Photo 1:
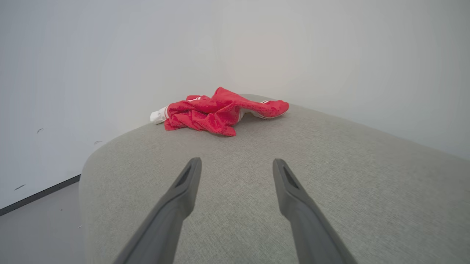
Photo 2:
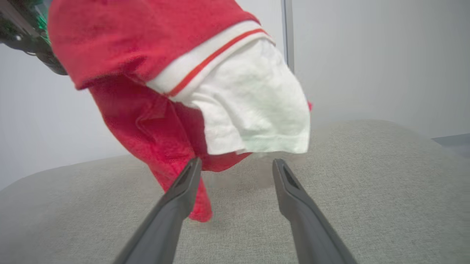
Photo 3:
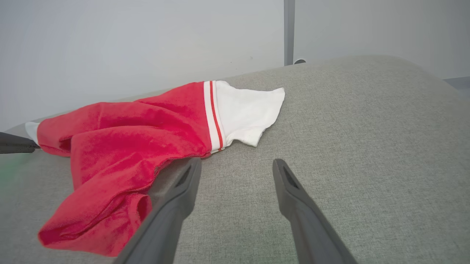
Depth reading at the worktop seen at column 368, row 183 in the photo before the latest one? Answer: I'd say 24.4 cm.
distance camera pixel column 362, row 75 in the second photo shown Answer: Its depth is about 62.3 cm.
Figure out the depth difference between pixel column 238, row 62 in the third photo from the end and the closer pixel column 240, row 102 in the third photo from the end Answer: I'd say 53.5 cm.
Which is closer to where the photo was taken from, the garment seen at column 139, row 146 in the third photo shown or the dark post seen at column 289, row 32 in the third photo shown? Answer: Pretty sure it's the garment.
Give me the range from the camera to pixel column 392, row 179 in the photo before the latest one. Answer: Roughly 24.2 cm.
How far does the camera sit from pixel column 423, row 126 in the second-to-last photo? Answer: About 71.0 cm.
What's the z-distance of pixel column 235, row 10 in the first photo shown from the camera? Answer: Looks like 75.5 cm.
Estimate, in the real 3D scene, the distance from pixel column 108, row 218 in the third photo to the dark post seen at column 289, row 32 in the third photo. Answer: Estimated: 62.8 cm.
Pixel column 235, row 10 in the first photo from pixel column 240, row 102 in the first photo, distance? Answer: That's roughly 64.0 cm.
